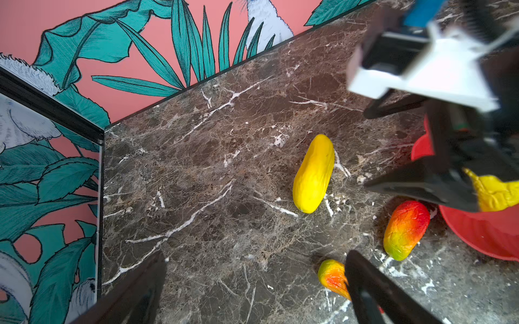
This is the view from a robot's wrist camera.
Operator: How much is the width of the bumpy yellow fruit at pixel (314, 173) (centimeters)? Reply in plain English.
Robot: Edge to edge, the bumpy yellow fruit at pixel (314, 173) spans 4.8 centimeters.
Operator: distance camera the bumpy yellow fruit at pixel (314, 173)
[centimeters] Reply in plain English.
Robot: The bumpy yellow fruit at pixel (314, 173) has a depth from the camera of 27.5 centimeters.
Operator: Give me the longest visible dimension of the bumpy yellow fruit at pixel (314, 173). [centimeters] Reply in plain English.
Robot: The true length of the bumpy yellow fruit at pixel (314, 173), not its pixel size, is 11.4 centimeters.
